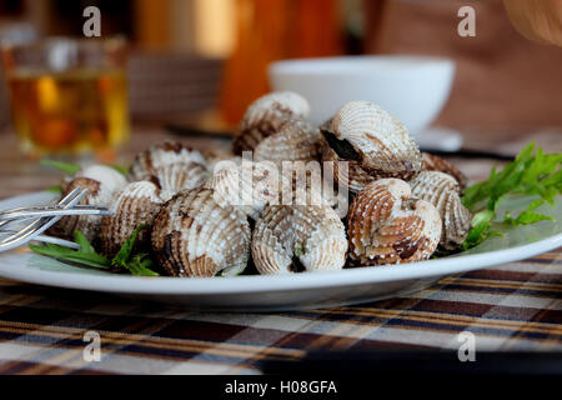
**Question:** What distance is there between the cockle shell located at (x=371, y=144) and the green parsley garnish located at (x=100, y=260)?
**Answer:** Roughly 11.5 centimeters

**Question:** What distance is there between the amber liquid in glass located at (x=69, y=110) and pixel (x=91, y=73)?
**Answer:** Roughly 3.4 centimeters

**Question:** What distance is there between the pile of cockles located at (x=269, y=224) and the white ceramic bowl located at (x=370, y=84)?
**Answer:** Roughly 32.3 centimeters

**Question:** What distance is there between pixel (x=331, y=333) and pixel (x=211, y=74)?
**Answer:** Roughly 73.3 centimeters

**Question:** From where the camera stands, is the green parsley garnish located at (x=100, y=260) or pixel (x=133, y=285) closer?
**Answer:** Pixel (x=133, y=285)

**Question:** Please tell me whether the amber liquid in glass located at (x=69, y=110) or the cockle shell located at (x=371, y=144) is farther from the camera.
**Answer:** The amber liquid in glass

